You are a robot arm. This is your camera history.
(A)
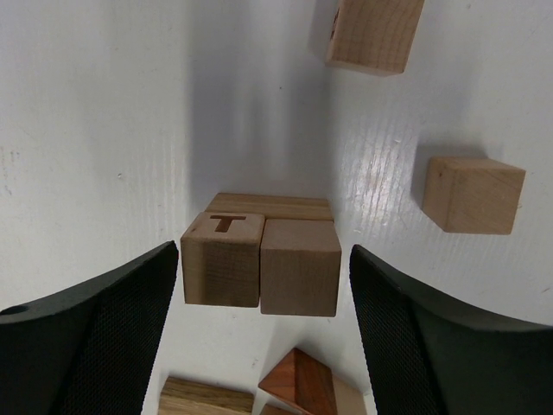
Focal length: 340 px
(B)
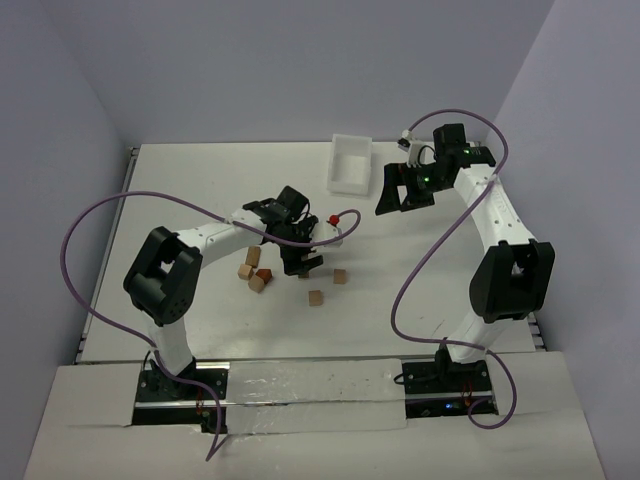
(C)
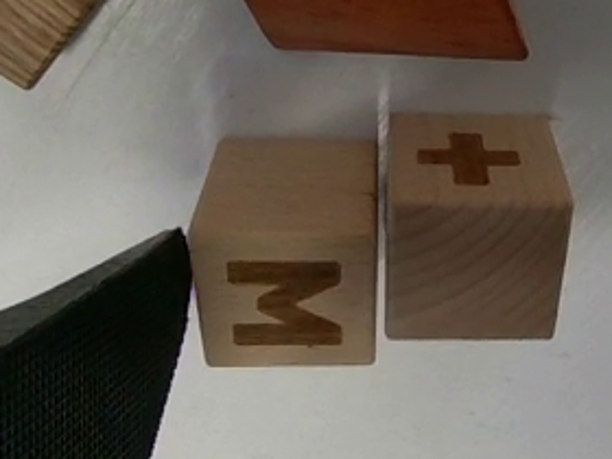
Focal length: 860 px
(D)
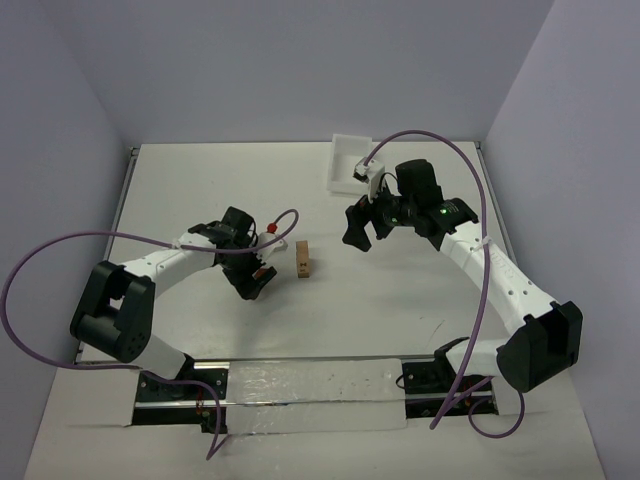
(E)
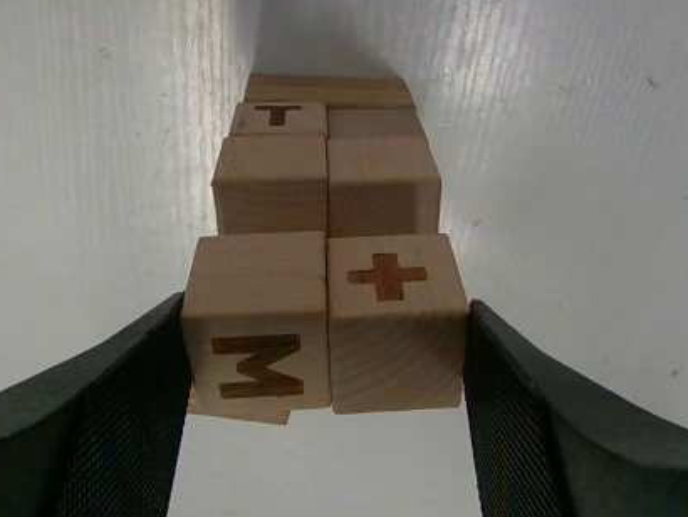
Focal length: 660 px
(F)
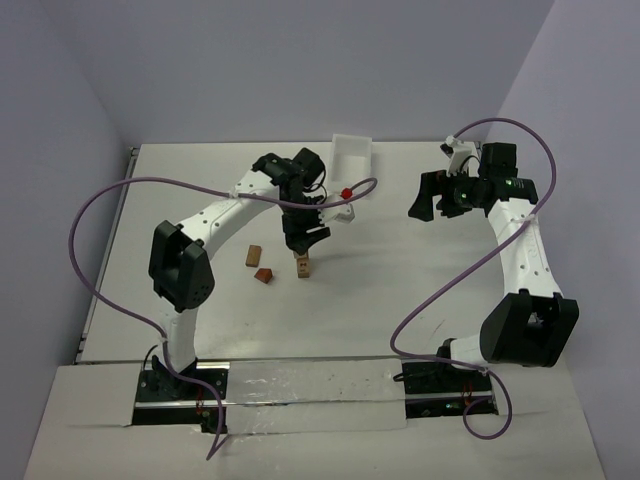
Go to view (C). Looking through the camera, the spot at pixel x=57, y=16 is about 5.3 in away.
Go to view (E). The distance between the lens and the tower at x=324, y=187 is 6.7 in.
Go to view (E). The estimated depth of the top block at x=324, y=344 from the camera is 5.4 in.
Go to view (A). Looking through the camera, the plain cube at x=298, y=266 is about 4.9 in away.
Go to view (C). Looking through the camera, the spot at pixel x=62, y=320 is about 4.4 in away.
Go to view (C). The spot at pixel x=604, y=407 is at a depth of 7.8 in.
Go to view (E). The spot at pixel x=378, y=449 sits 14.0 in from the camera.
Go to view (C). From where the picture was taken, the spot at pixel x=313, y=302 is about 5.6 in away.
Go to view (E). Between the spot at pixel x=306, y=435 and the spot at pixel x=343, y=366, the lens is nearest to the spot at pixel x=343, y=366.
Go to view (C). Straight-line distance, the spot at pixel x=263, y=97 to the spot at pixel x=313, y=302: 1.6 in.
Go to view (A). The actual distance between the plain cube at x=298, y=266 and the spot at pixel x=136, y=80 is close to 4.7 in.
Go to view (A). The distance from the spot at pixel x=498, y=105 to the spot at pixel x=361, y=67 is 3.0 in.
